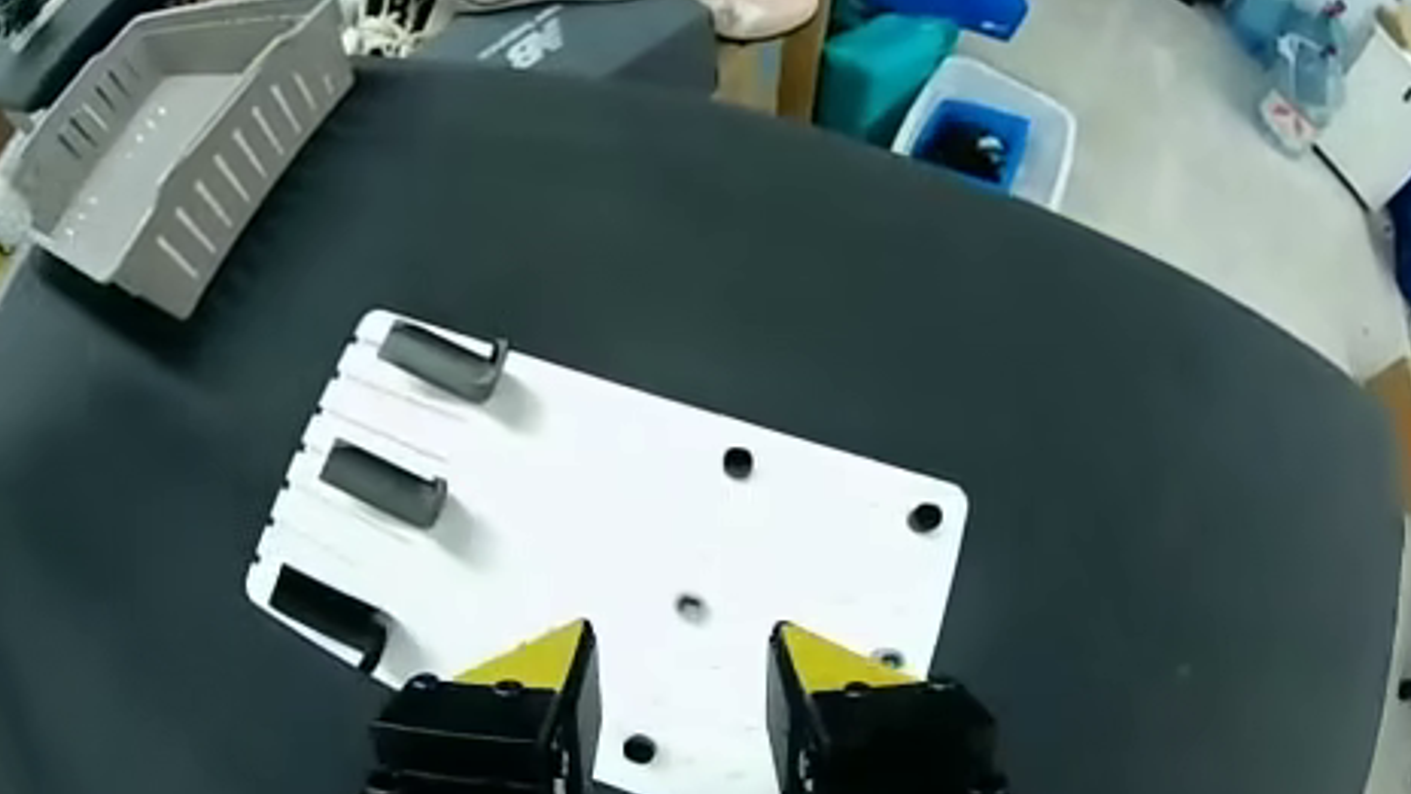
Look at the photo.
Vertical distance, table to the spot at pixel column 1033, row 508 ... 0mm
